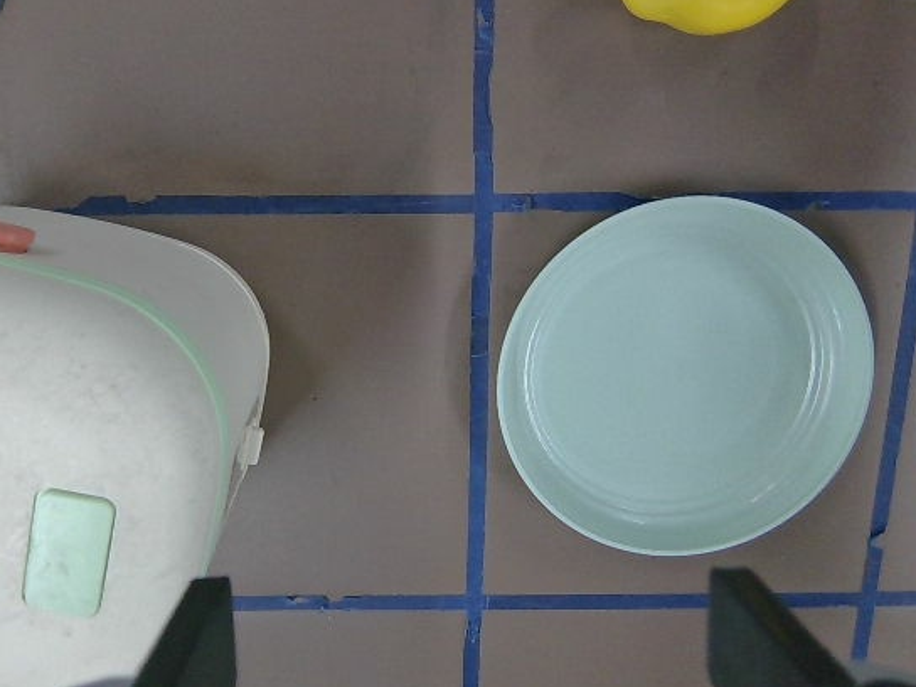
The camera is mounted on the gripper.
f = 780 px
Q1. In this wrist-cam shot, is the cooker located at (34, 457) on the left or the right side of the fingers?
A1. Left.

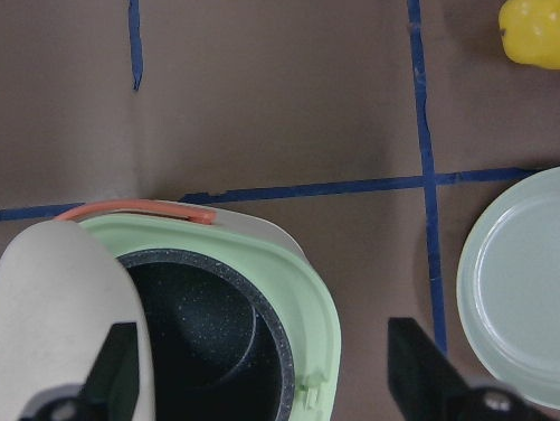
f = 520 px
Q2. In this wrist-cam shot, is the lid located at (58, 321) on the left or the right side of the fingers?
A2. Left.

